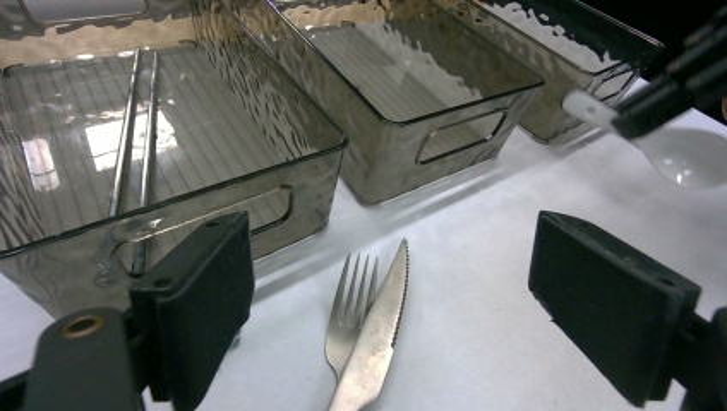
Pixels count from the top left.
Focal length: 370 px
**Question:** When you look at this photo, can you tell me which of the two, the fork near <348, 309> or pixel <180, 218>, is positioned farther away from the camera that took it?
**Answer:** the fork near <348, 309>

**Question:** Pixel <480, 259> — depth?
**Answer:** approx. 0.256 m

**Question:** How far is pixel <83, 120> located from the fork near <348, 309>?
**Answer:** approx. 0.238 m

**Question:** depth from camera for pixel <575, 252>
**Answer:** approx. 0.080 m

